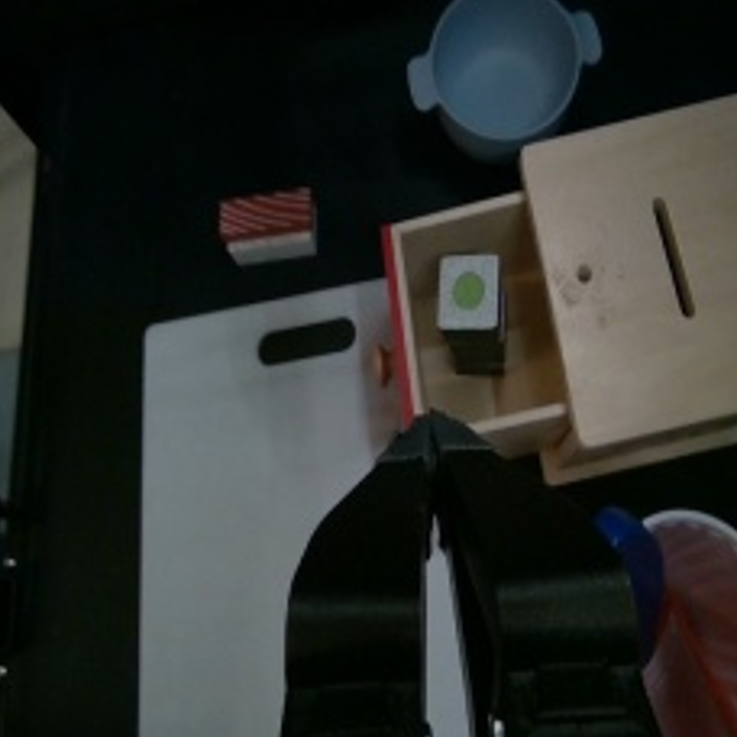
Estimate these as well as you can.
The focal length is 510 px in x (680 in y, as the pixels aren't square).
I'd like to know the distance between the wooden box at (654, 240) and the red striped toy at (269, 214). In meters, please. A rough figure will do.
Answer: It's about 0.30 m.
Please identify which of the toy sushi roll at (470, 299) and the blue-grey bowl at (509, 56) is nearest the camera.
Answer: It looks like the toy sushi roll is nearer.
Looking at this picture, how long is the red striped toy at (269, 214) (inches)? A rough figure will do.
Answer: I'd guess 3 in.
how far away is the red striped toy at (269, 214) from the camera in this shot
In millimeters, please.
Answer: It's 436 mm away.
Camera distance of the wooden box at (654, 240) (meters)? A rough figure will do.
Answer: It's roughly 0.32 m from the lens.
